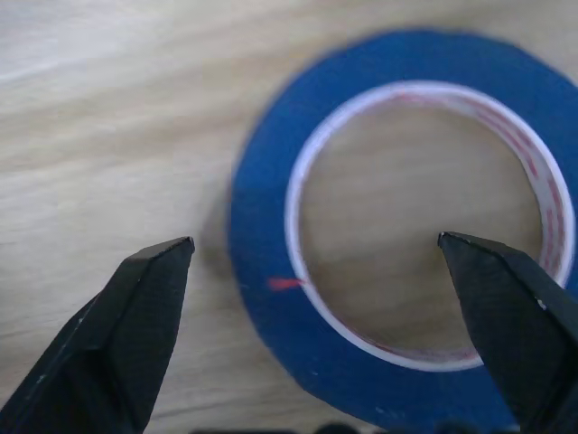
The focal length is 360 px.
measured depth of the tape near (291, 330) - 4.1 inches
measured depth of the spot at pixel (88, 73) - 4.8 inches
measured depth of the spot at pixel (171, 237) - 4.5 inches
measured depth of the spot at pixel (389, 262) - 4.3 inches
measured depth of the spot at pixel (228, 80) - 4.7 inches
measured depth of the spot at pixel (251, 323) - 4.2 inches
